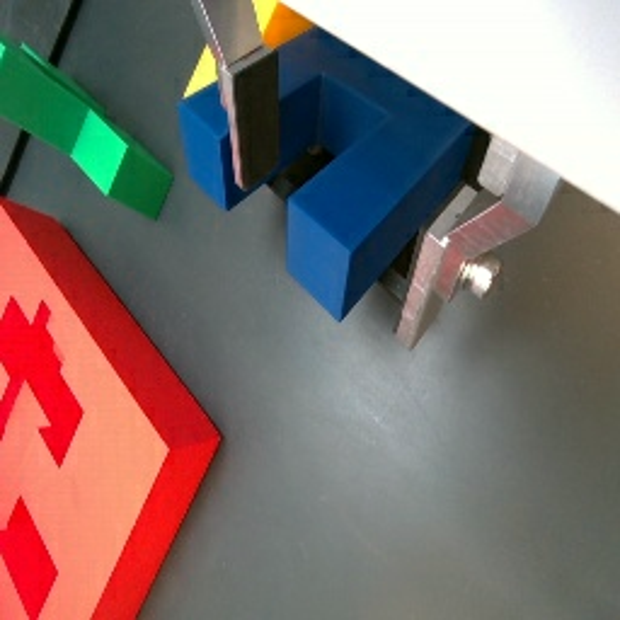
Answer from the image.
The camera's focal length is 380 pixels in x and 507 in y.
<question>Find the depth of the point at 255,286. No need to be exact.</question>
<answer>25 cm.</answer>
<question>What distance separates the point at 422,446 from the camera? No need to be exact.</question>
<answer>20 cm.</answer>
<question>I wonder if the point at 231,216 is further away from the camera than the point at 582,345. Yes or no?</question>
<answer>Yes.</answer>
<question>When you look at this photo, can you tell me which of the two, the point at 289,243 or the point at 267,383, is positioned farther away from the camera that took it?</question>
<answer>The point at 267,383.</answer>
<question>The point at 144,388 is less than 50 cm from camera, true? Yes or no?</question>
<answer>Yes.</answer>
